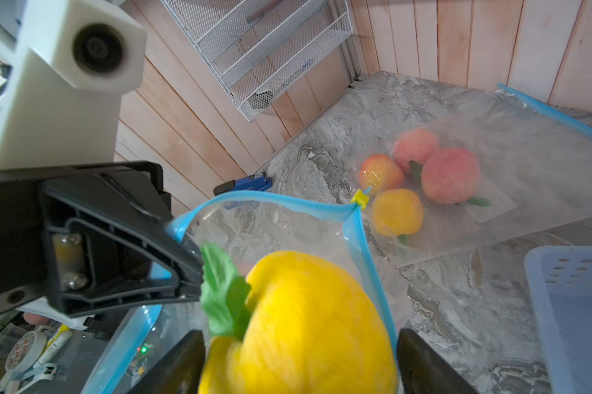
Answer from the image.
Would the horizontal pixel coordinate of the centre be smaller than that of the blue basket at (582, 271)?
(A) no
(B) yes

B

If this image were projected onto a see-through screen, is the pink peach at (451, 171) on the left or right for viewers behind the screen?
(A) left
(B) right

A

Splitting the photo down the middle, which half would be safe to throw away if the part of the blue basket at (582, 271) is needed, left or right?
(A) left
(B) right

A

